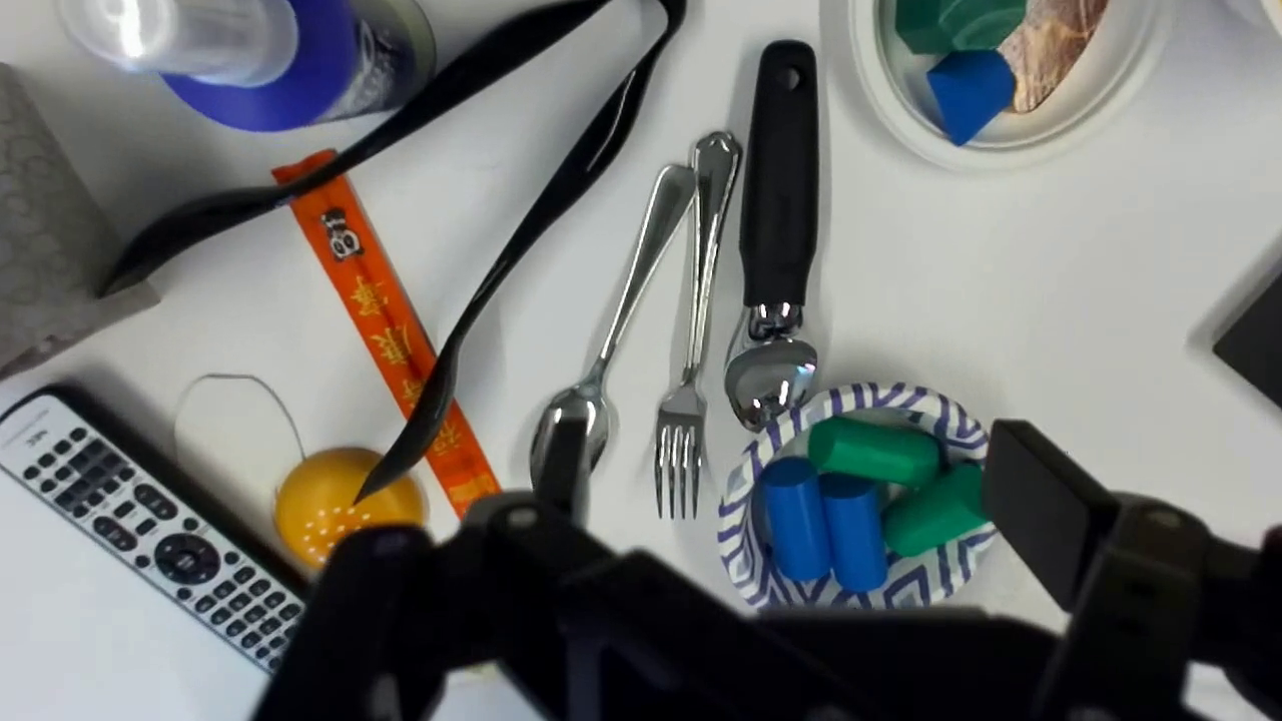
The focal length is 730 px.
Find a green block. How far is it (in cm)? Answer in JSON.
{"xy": [932, 517], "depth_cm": 39.0}
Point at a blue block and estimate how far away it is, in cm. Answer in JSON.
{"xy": [973, 78], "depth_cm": 32.5}
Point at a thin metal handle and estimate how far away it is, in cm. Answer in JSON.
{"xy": [718, 151], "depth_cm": 34.6}
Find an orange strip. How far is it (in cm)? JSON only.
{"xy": [336, 226], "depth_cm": 33.7}
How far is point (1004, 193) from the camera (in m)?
0.37
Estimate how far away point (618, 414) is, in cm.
39.0
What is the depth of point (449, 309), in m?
0.36
